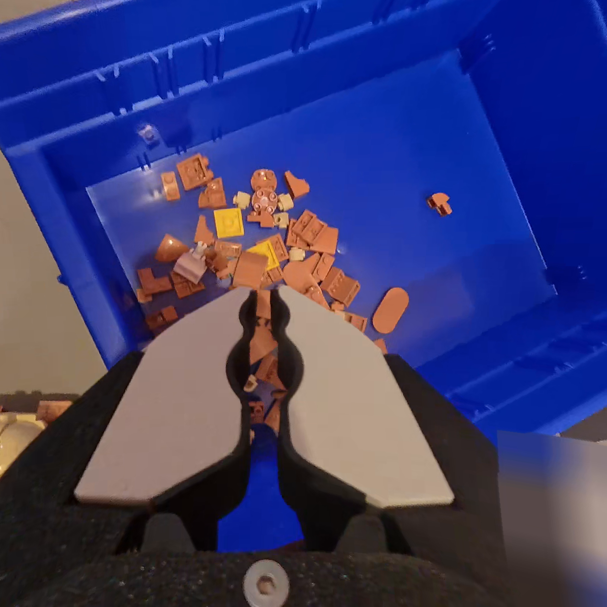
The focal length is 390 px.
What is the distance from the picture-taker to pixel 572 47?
0.741 ft

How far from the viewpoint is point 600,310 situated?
9.57 inches

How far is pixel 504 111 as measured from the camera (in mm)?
270

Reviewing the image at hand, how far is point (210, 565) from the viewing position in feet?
0.161

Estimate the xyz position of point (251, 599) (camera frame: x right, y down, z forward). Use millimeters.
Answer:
(-7, 38, 47)

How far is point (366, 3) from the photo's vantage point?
0.632 feet

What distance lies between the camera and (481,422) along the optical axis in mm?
181

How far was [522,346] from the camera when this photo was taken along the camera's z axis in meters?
0.234

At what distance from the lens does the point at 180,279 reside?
0.723ft

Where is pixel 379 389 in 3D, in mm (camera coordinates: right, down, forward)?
(16, 19, 87)

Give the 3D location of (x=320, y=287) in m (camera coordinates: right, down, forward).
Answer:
(0.008, -0.009, 0.241)

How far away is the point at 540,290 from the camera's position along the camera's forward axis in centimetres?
28.6

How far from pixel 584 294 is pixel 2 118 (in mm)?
332

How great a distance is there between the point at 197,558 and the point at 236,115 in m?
0.225
